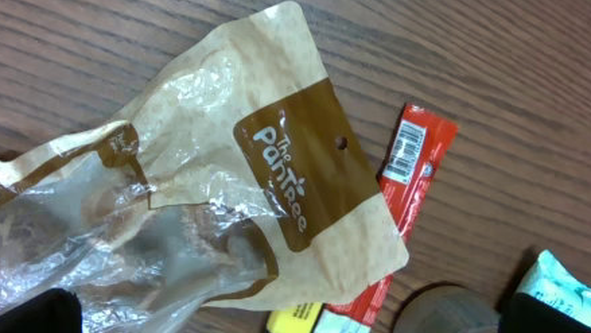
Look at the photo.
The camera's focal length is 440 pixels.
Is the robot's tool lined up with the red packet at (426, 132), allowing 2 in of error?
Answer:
no
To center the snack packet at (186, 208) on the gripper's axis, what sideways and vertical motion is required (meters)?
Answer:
You'd move 0.050 m left and 0.038 m down.
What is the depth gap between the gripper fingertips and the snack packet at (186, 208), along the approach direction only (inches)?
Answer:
4.1 in forward.
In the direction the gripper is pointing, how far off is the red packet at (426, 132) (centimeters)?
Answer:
Approx. 15.3 cm.
